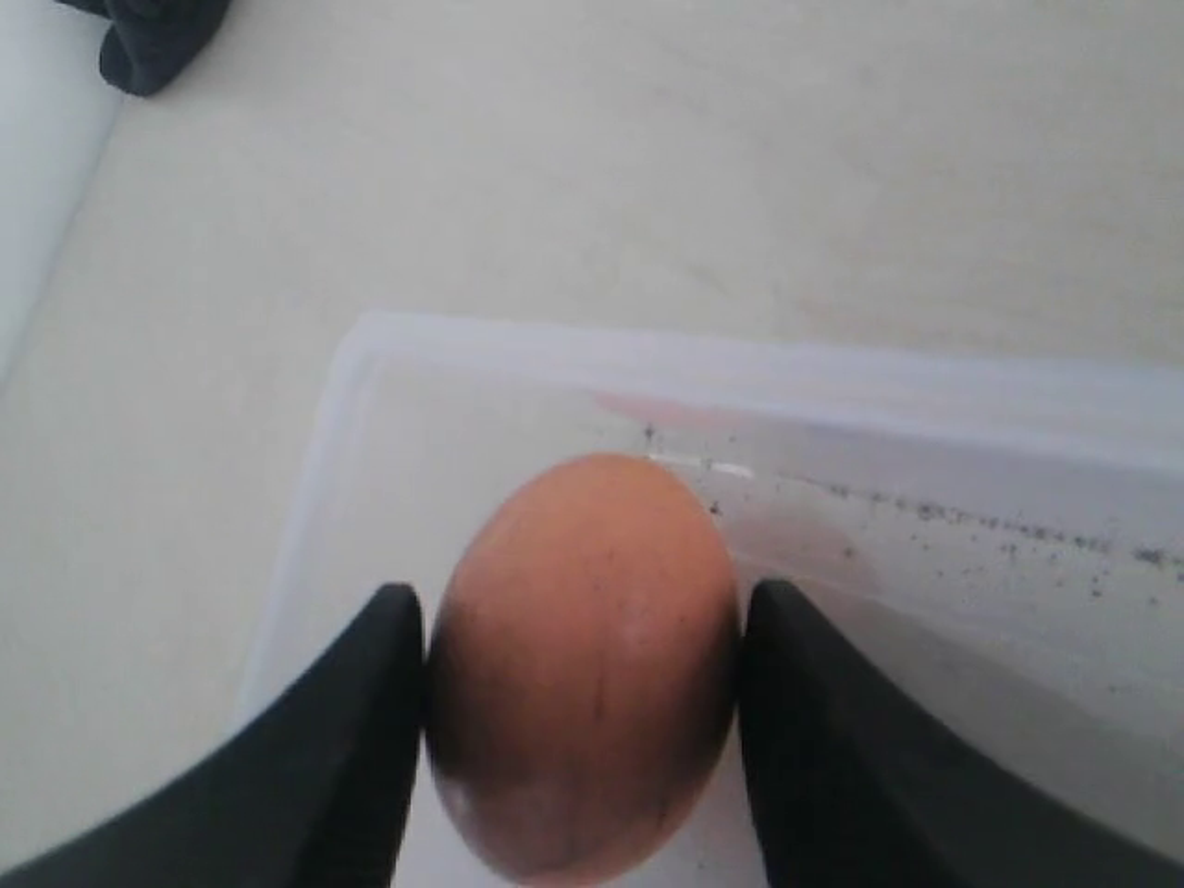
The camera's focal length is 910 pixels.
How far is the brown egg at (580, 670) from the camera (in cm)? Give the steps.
True size ≈ 3.1 cm
Opposite edges: (429, 666), (731, 675)
Apparent size = √((731 - 429)² + (675 - 666)²) = 302 px
Distance from the camera = focal length · true size / apparent size = 910 · 3.1 / 302 = 9.3 cm
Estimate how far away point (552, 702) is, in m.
0.102
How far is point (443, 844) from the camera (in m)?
0.084
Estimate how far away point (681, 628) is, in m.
0.107
